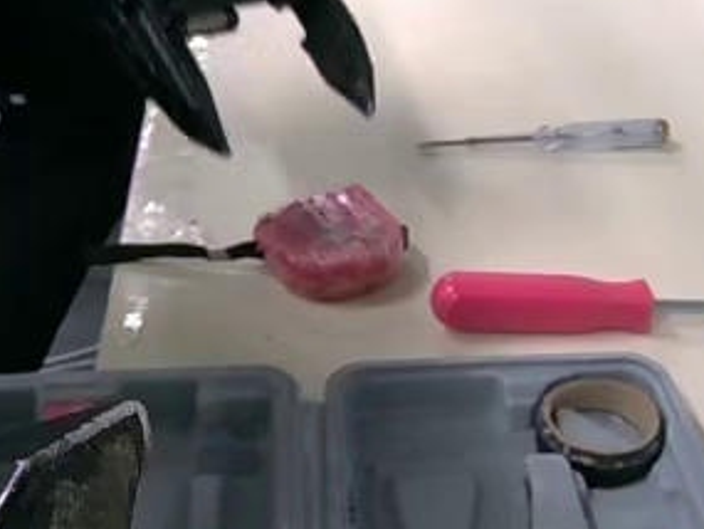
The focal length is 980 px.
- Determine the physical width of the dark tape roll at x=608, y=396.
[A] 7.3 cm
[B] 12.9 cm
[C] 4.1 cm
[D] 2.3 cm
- C
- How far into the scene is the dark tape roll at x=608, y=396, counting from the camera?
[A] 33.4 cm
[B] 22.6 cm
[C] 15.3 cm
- A
